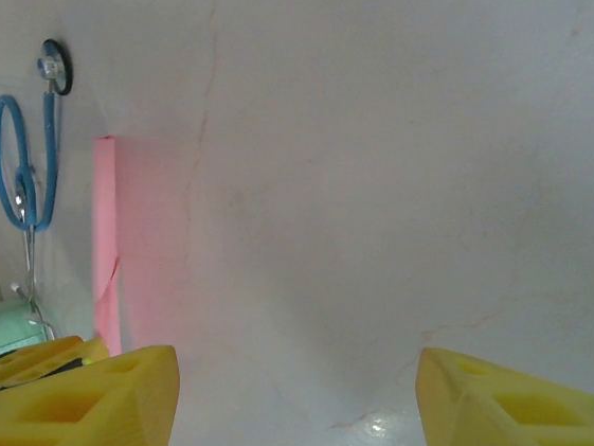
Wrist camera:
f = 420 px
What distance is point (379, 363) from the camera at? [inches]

7.4 inches

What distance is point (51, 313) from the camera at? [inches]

19.5 inches

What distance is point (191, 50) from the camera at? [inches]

9.3 inches

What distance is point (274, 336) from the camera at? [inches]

9.2 inches

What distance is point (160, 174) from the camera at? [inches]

11.0 inches

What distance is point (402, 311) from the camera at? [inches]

6.9 inches

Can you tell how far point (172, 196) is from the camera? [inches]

10.8 inches

